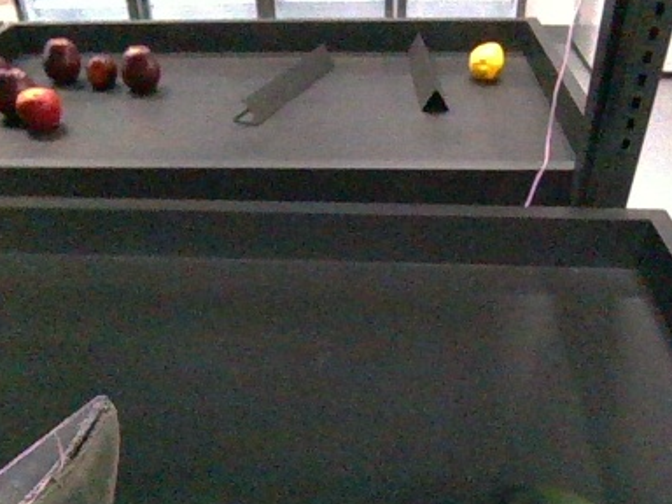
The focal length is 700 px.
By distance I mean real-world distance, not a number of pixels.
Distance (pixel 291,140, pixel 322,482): 27.1 inches
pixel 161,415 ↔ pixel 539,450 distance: 13.5 inches
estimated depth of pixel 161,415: 25.4 inches
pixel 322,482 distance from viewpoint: 22.7 inches
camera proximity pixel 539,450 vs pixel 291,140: pixel 539,450
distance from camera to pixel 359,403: 25.8 inches
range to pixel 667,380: 26.5 inches
